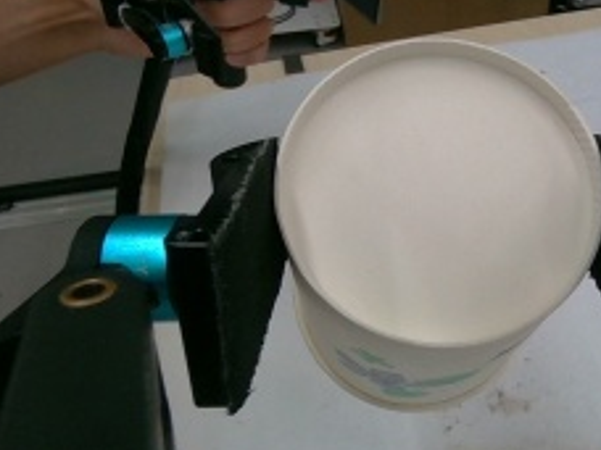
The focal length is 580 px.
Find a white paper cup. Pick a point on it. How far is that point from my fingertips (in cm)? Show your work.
Where the fingertips would meet: at (434, 245), depth ≈ 11.2 cm
White paper cup: at (441, 201), depth ≈ 9.7 cm
Ahead = object depth − fingertip depth = 9.7 − 11.2 = -1.5 cm
Right of the fingertips ≈ 0.0 cm
Down from the fingertips ≈ -0.8 cm
Straight-line distance = √(ahead² + right² + down²) = √((-1.5)² + 0.0² + (-0.8)²) = 1.7 cm
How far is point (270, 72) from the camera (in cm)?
57.6
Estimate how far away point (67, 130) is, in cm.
165.4
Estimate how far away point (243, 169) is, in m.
0.092
